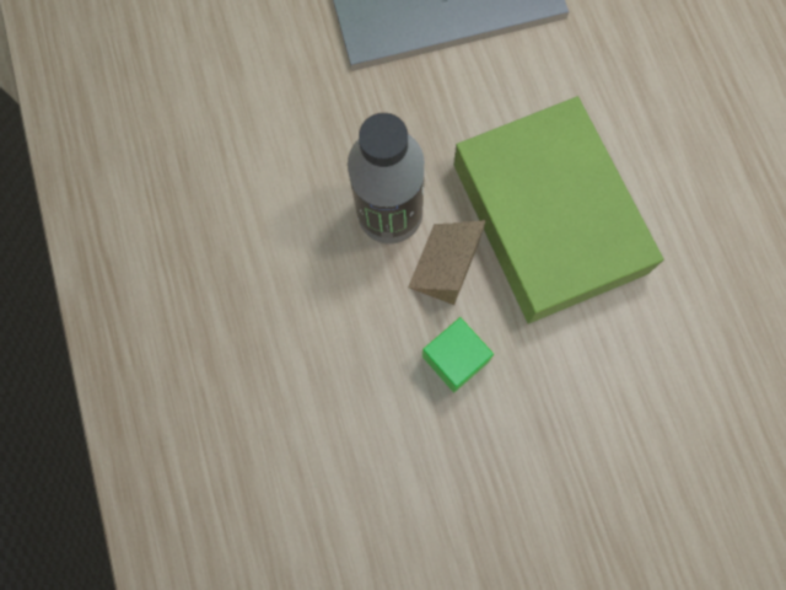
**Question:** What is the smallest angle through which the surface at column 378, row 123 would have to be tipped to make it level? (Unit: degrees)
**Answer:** 0

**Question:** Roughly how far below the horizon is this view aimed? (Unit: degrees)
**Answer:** 76

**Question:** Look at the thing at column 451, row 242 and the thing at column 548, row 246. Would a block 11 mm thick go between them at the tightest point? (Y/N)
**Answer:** N

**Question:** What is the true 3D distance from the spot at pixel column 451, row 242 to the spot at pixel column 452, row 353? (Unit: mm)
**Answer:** 84

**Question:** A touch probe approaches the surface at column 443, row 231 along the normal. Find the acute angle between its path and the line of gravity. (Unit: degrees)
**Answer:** 51

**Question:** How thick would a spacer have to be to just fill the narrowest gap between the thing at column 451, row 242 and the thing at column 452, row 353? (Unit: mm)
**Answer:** 16

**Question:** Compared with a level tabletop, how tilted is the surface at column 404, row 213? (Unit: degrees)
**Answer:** 90

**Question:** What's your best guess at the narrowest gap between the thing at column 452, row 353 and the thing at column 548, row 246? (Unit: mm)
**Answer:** 40

